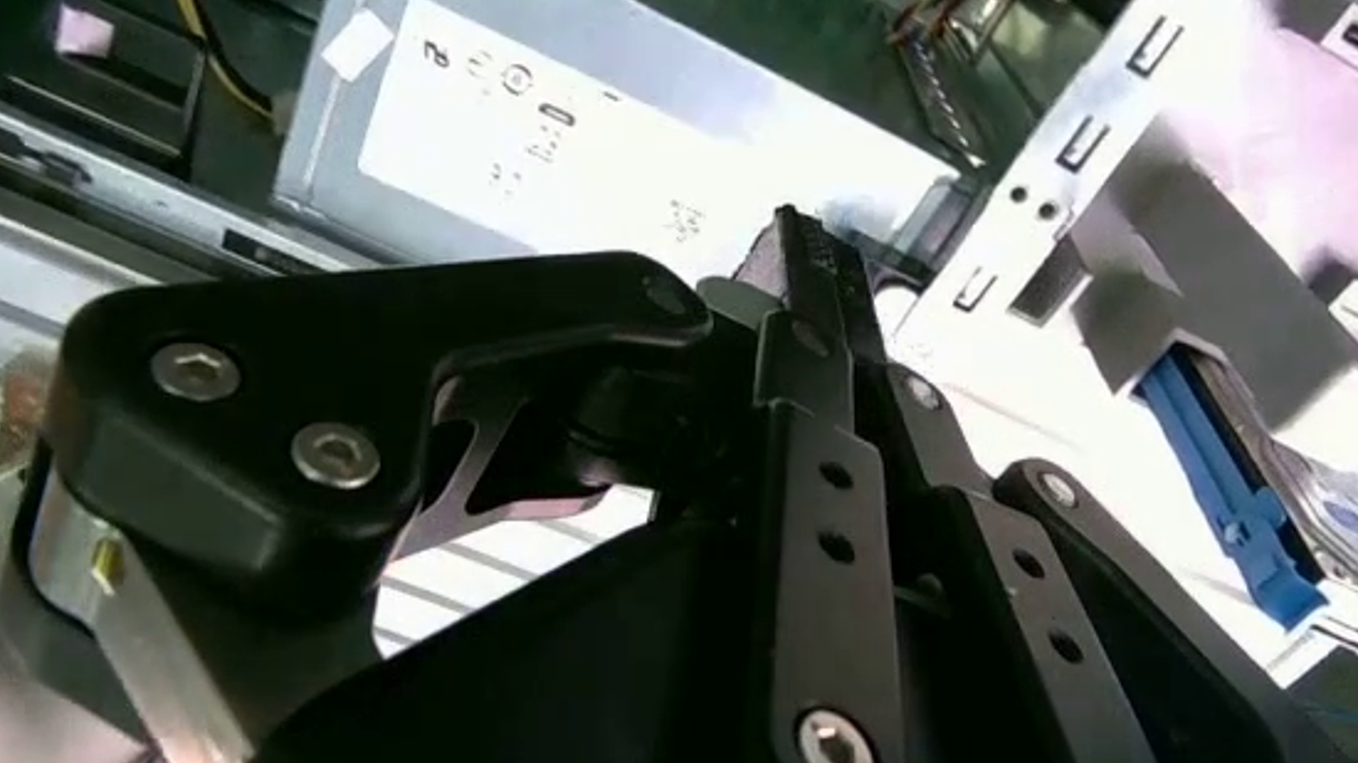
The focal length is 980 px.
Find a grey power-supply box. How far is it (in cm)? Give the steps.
Pixel: (569, 60)
Edge pixels: (328, 3), (969, 184)
Apparent size = √((969 − 328)² + (184 − 3)²) = 666 px
True size ≈ 13.8 cm
Distance = focal length × true size / apparent size = 980 × 13.8 / 666 = 20.3 cm
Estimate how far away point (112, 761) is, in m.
0.355
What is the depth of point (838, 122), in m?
0.205
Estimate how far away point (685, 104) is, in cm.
20.5
